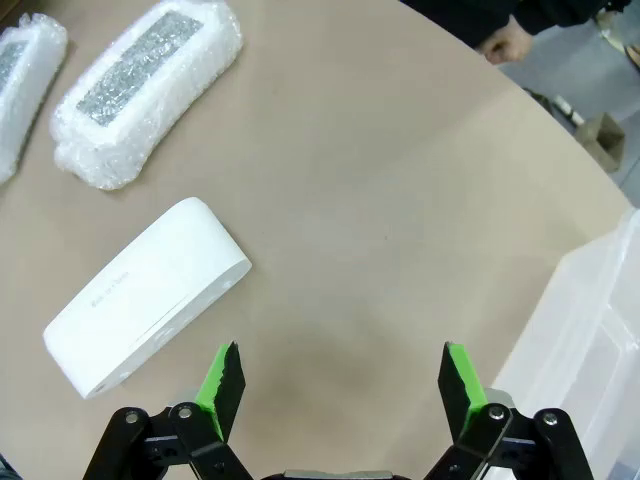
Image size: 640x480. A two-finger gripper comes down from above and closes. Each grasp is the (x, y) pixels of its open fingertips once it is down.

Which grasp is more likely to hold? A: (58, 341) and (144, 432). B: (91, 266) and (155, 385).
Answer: B

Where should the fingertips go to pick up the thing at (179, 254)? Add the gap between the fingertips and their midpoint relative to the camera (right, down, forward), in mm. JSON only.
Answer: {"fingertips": [[106, 252], [165, 374]], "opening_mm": 85, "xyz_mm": [-118, 39, 199]}

